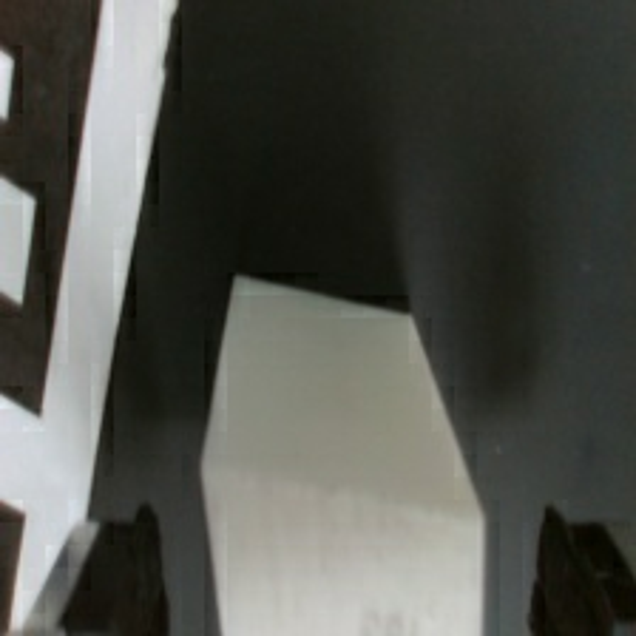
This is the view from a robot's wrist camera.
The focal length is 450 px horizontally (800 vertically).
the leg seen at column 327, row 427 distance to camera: 0.062 m
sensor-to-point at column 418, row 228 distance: 0.088 m
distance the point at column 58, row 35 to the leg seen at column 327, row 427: 0.059 m
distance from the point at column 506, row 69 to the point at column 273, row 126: 0.043 m
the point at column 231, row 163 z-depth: 0.083 m
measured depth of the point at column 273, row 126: 0.082 m
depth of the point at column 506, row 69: 0.082 m
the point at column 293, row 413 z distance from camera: 0.063 m
